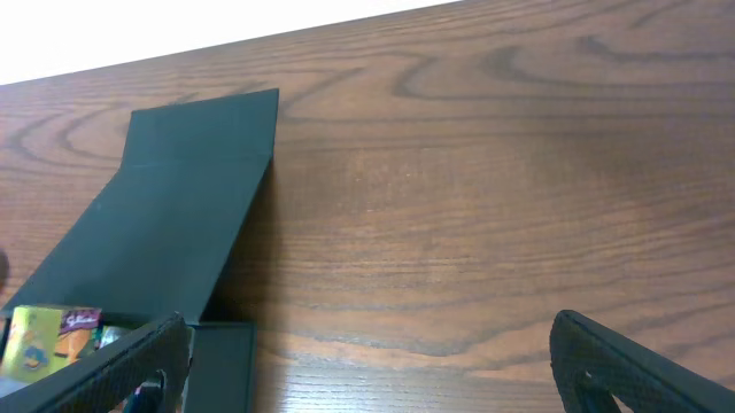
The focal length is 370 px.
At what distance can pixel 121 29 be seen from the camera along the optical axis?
50.3cm

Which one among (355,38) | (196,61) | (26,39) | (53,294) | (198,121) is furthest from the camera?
(26,39)

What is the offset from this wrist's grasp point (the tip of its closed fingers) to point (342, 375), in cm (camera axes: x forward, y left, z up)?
(21.2, 1.7, -10.6)

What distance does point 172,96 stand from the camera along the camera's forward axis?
0.446 meters

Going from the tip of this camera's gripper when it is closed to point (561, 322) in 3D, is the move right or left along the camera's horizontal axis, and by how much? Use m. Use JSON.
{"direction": "right", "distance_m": 0.048}

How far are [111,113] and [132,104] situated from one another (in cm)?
3.2

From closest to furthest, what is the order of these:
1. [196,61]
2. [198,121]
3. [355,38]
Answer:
[355,38]
[198,121]
[196,61]

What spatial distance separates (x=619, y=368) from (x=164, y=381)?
97 millimetres

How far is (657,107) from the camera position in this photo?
297mm

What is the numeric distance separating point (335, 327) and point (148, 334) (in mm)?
250

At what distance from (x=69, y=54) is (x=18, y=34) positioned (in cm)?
12.5

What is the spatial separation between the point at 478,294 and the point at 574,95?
0.621 ft

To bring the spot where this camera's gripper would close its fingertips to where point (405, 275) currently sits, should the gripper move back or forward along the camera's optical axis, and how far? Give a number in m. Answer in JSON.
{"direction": "forward", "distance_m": 0.220}

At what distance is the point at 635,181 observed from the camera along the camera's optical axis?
11.30 inches

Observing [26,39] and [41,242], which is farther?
[26,39]

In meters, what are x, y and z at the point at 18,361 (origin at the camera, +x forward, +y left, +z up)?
(0.249, 0.232, -0.106)

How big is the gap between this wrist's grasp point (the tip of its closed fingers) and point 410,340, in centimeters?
22.1

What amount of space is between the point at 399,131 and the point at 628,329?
24.0 cm

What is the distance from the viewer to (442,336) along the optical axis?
0.294m

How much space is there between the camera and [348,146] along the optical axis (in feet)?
1.192

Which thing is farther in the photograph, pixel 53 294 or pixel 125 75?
pixel 125 75

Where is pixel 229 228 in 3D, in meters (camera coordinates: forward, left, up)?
(0.320, 0.116, -0.021)

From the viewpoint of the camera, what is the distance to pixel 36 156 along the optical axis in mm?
484

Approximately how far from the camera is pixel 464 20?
36.7 cm

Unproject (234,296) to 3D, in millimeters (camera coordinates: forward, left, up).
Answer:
(352, 122, -87)

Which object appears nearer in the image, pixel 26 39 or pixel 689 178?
pixel 689 178

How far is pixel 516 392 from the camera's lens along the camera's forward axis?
270mm
